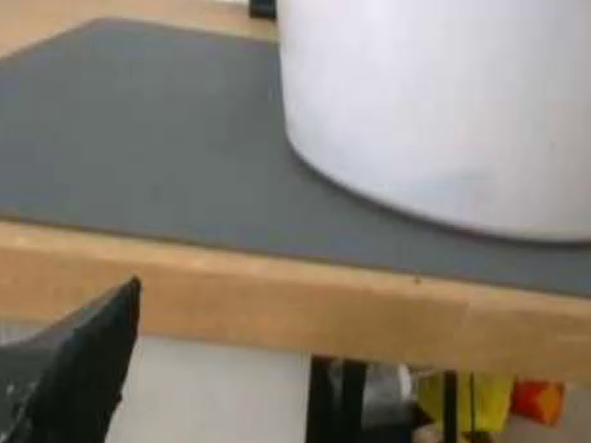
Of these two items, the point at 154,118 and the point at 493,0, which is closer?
the point at 493,0

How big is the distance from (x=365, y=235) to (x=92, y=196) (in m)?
0.119

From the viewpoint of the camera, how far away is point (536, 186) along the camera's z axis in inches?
10.42

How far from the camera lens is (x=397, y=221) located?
28.7 cm

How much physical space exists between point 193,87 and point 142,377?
2.177 feet

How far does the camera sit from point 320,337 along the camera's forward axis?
0.823 feet

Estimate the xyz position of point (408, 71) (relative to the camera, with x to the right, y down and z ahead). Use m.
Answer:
(0.045, -0.044, 0.251)

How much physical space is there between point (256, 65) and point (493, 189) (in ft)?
0.963

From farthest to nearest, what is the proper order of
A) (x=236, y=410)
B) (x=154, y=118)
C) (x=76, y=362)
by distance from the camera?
1. (x=236, y=410)
2. (x=154, y=118)
3. (x=76, y=362)

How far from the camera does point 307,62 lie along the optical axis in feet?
0.930

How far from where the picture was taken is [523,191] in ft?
0.869

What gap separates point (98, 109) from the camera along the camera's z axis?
0.384 m

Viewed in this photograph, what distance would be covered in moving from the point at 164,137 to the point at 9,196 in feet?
0.322

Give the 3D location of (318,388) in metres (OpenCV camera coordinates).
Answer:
(0.042, 0.219, 1.082)

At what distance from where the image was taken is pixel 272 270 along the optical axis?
24.7 cm

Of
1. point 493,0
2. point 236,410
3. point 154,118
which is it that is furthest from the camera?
point 236,410

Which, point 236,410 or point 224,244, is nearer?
point 224,244

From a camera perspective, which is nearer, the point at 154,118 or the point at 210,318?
the point at 210,318

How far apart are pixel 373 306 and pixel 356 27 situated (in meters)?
0.083

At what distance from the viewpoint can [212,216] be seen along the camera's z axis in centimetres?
27.5

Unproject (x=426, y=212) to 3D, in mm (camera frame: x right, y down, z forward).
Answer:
(58, -3, 275)

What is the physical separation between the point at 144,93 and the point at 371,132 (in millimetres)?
203

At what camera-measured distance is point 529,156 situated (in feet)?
0.848
